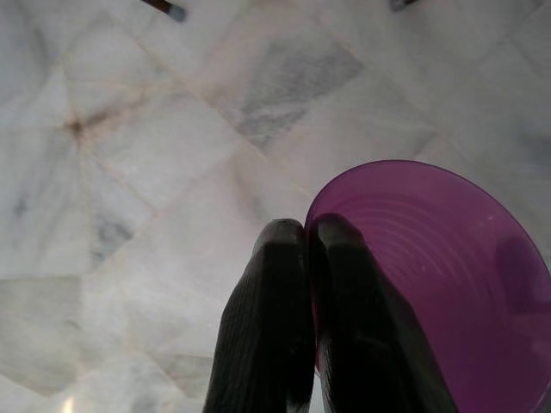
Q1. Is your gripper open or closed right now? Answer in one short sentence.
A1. My gripper looks nearly closed, with its fingertips close together.

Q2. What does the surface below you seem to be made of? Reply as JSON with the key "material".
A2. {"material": "marble or a similar veined stone"}

Q3. depth of the purple plastic cup near (430, 285)
Give it in cm. Return JSON.
A3. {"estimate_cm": 12.9}

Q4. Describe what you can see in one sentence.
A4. Two dark gripper fingers are at the rim of a round, purple, plastic-looking container on a pale, veined stone-like surface, with the tips of two dark objects at the top edge.

